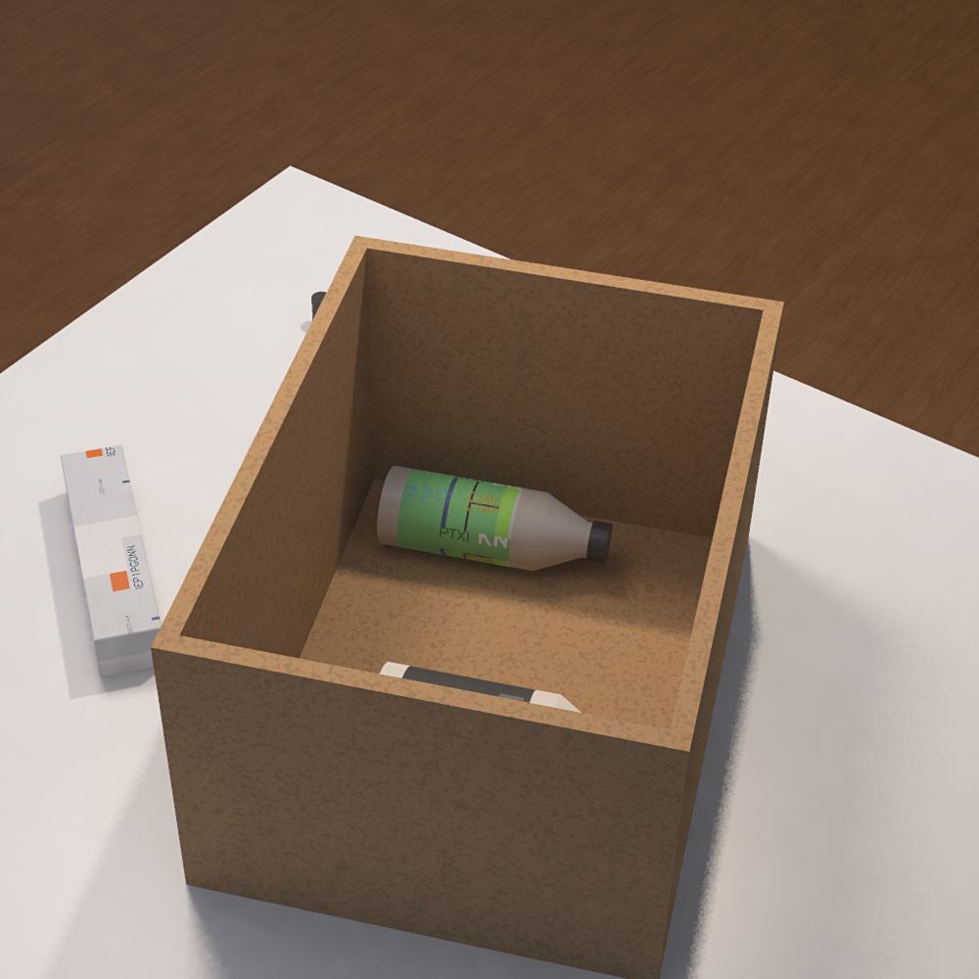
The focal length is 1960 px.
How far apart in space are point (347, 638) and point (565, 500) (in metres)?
0.20

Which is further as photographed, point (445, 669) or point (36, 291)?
point (36, 291)

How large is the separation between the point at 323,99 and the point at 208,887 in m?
2.37

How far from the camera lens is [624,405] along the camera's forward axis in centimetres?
139.2

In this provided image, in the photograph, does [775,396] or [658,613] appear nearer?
[658,613]

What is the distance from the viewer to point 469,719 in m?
1.05

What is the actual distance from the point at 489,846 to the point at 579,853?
5.3 centimetres

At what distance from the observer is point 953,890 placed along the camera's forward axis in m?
1.23

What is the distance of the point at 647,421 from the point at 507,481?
0.13m

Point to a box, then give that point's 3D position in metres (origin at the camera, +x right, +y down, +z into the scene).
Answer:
(112, 559), at (-0.267, 0.049, 1.382)

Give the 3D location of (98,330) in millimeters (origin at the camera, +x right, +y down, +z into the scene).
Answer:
(-326, -133, 1632)

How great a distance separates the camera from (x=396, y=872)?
45.85 inches

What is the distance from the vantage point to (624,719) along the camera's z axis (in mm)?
1328

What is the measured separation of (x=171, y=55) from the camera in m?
3.50

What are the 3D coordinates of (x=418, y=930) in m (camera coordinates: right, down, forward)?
(-0.044, 0.271, 1.200)

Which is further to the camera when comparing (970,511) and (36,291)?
(36,291)

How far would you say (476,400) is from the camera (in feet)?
4.67

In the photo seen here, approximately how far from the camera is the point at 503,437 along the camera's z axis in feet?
4.72
